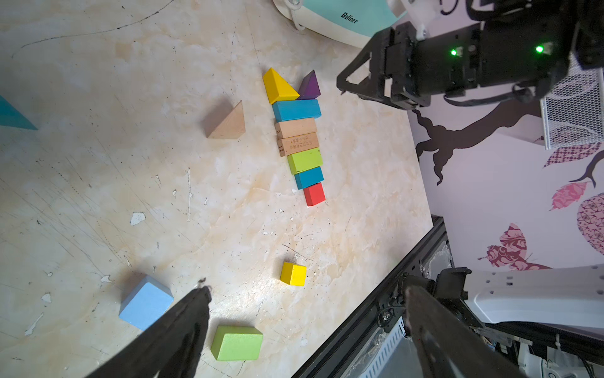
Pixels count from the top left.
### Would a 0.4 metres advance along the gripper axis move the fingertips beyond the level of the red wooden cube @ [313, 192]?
Yes.

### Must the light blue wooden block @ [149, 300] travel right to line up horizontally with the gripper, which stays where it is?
Yes.

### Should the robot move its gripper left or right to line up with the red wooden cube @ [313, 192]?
Right.

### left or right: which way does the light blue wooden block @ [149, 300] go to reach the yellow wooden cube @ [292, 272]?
Right.

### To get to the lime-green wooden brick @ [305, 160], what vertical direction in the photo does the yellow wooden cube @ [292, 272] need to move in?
Up.

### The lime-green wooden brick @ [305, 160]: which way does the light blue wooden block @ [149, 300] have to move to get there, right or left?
Right.

